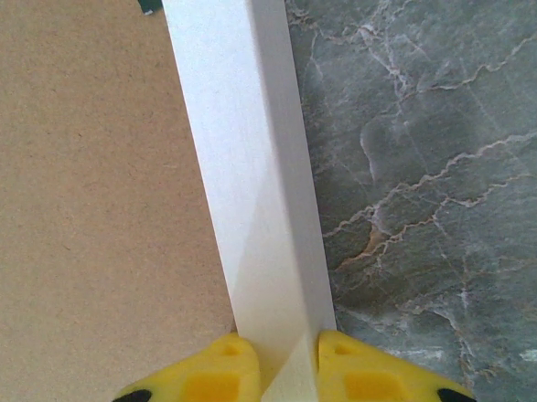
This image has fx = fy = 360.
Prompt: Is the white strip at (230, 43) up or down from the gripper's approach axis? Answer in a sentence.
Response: To aim directly at the white strip at (230, 43), the end effector must shift, in its own frame, up.

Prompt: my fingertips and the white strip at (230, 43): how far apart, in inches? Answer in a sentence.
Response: The distance from the fingertips to the white strip at (230, 43) is 2.9in.

